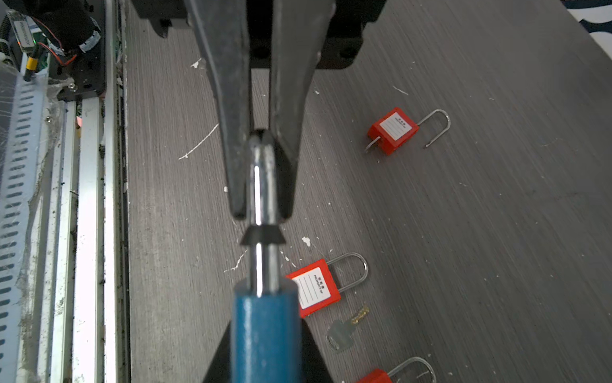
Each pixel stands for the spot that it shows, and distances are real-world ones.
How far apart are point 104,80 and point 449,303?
48.6cm

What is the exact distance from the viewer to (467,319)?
0.989 feet

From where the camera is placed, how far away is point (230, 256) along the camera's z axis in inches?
11.16

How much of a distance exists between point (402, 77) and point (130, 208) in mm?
396

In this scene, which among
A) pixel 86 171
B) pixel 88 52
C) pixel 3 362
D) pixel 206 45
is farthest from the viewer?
pixel 88 52

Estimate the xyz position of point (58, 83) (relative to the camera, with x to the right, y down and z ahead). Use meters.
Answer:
(-0.330, -0.135, 0.306)

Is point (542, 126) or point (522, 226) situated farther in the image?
point (542, 126)

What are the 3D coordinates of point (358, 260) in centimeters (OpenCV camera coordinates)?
(5.2, 6.9, 30.3)

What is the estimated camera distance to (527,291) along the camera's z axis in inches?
12.65

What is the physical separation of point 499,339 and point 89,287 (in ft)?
1.349

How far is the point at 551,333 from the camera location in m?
0.311

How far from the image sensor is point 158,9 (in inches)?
3.87

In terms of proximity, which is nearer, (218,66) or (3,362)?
(218,66)

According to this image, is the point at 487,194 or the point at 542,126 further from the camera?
the point at 542,126

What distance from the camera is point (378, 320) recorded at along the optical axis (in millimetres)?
287

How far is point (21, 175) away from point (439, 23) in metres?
0.618

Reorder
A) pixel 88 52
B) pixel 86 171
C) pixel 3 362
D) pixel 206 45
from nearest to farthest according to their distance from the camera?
1. pixel 206 45
2. pixel 3 362
3. pixel 86 171
4. pixel 88 52

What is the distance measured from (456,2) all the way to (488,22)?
58mm

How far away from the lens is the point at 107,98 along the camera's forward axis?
0.320 m

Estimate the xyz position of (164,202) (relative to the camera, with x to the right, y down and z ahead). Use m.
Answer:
(-0.165, 0.011, 0.291)

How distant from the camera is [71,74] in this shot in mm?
312

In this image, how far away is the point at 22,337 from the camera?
0.222 metres

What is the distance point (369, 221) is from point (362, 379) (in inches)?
5.56
